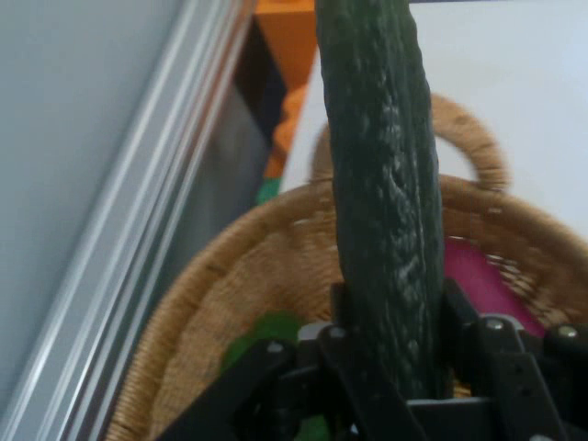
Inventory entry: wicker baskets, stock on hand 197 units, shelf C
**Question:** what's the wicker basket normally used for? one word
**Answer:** Storage

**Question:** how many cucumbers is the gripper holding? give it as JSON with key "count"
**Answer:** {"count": 1}

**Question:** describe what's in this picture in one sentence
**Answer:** A black robotic gripper holds a dark green cucumber over a round wicker basket that has a green item and a magenta item in it, on a white surface beside a grey panel with a metallic edge.

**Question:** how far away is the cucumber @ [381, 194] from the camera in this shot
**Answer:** approx. 0.151 metres

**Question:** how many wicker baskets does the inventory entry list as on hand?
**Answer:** The entry lists 197 units on hand.

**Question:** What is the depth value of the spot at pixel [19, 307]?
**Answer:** approx. 0.413 metres

